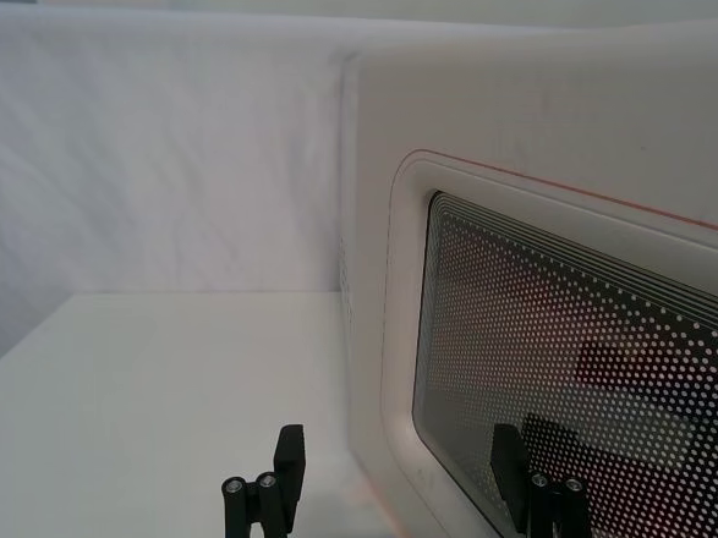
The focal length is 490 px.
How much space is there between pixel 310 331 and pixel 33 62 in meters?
0.360

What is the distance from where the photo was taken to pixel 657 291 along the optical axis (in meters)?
0.124

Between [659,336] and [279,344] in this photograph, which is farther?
[279,344]

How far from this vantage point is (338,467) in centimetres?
30.4

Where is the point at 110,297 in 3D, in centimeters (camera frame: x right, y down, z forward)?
(-27.1, 3.1, 53.4)

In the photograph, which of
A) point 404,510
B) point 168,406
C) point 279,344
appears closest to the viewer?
point 404,510

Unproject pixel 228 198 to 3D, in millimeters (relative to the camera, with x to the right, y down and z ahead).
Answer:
(-139, -75, 521)

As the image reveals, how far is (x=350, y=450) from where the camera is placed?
318 millimetres

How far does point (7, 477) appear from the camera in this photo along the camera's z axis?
0.958 ft

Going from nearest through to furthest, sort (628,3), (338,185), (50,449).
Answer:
1. (50,449)
2. (338,185)
3. (628,3)

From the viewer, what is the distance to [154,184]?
1.664 ft

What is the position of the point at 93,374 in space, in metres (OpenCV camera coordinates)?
(-0.215, 0.086, 0.395)

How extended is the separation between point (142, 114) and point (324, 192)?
19.5cm

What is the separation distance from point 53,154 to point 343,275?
0.314 m

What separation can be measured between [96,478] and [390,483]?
0.583ft

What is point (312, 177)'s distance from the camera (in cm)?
52.1

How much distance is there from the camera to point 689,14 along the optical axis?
2.000ft

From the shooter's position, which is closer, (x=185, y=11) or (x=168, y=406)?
(x=168, y=406)

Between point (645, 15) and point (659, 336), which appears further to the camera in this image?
point (645, 15)

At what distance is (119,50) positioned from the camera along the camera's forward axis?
45.8 cm

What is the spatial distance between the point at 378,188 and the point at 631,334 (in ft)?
0.415

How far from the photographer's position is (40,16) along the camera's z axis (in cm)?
44.6

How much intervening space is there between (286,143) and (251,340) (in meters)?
0.204
